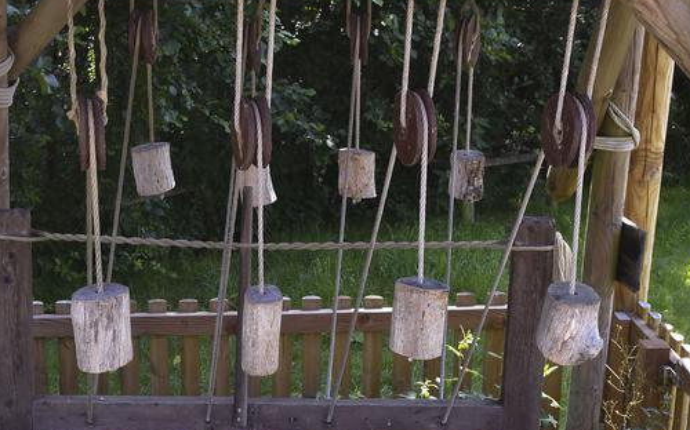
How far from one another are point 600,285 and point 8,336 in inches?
90.9

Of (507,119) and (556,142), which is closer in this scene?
(556,142)

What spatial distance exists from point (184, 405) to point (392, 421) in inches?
28.5

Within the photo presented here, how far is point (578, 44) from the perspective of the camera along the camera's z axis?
32.2ft

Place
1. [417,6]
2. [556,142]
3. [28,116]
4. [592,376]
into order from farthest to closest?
[417,6], [28,116], [592,376], [556,142]

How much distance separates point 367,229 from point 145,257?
221cm

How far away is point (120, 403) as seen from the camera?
3.79 m

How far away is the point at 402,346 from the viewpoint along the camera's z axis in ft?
9.85

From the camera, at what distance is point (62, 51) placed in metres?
6.69

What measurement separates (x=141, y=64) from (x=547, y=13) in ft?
14.0

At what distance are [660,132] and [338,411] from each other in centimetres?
190

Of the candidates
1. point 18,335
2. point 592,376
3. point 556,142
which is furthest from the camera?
point 592,376

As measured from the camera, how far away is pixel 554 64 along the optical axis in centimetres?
1001

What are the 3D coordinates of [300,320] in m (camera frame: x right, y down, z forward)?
(-0.20, 0.47, 4.93)

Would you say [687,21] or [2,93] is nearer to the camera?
[687,21]

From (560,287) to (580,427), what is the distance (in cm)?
174

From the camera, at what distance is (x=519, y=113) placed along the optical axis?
32.7 feet

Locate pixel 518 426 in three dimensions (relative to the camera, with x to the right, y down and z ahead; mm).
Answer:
(600, 737, 3899)

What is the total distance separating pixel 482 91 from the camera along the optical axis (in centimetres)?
955

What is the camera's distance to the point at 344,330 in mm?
5316

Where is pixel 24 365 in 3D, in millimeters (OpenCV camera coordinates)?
(-1106, 520, 3741)

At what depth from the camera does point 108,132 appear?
747 cm

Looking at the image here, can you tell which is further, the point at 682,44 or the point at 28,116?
the point at 28,116
